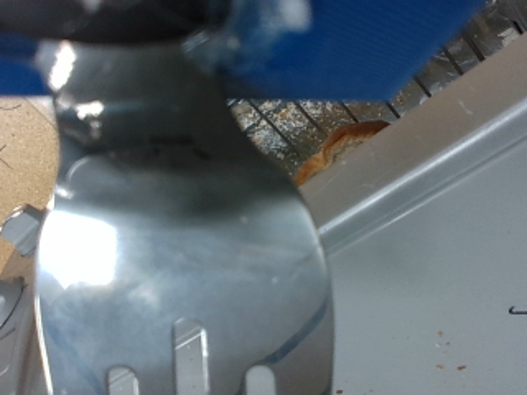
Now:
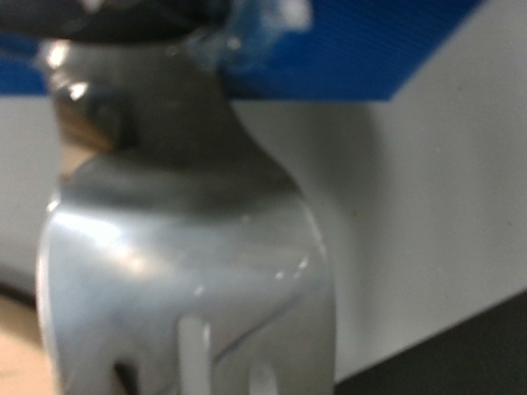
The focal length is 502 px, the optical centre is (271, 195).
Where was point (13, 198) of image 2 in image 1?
out of view
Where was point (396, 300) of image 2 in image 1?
out of view
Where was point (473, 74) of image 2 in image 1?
out of view
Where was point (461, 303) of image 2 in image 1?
out of view
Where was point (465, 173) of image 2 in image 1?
out of view
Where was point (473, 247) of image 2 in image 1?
out of view
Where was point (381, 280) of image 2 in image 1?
out of view
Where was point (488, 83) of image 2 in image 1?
out of view
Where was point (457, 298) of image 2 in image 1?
out of view
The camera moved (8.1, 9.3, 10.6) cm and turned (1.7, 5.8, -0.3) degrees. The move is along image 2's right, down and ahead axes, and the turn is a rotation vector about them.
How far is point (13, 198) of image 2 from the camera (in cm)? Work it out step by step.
In image 1: out of view, so can't triangulate
Estimated depth ≈ 11.0 cm
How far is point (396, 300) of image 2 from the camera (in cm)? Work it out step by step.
In image 1: out of view, so can't triangulate
Estimated depth ≈ 13.0 cm
